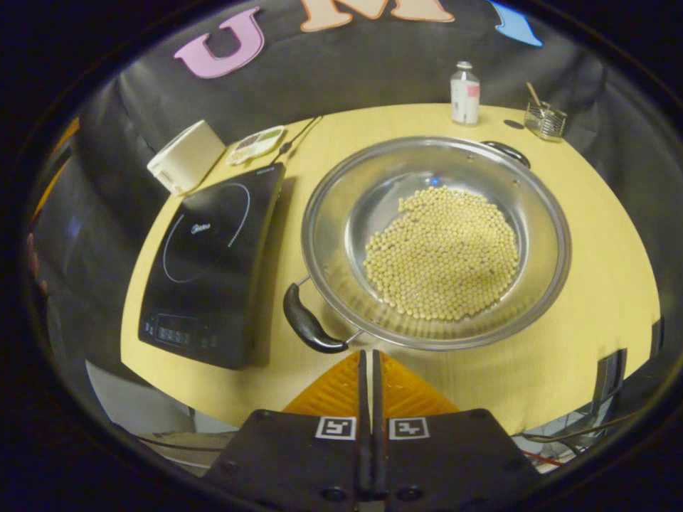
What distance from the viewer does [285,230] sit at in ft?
1.088

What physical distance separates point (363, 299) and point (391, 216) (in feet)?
0.416

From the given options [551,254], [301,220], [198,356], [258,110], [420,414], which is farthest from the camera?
[258,110]

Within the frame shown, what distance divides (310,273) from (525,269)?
0.221 m

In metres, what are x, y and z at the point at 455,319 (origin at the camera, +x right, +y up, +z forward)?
(0.108, -0.070, 0.192)

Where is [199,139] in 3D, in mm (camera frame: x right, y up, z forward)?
(-400, 358, 453)

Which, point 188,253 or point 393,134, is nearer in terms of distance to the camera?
point 188,253

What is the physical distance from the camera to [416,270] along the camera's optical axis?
0.778ft

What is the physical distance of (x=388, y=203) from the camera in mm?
284

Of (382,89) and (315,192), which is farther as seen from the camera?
(382,89)

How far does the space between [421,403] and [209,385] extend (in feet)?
1.007

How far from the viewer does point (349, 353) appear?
8.55 inches

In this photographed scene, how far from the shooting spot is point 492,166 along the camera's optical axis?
0.219m

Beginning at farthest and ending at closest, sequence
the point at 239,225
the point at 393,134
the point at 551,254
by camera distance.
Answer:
the point at 393,134 → the point at 239,225 → the point at 551,254

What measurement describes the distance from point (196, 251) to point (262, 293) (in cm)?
12.6

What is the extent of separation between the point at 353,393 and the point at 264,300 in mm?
216

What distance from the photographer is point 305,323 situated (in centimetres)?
19.2

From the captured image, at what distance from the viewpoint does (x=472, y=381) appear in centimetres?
16.4

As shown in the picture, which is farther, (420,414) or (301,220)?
(301,220)

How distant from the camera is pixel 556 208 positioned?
0.493 ft

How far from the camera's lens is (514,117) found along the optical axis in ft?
1.191

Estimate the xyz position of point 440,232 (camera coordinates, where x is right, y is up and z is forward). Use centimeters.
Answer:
(11.6, 3.3, 25.1)

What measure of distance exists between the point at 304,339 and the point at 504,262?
22.5 cm
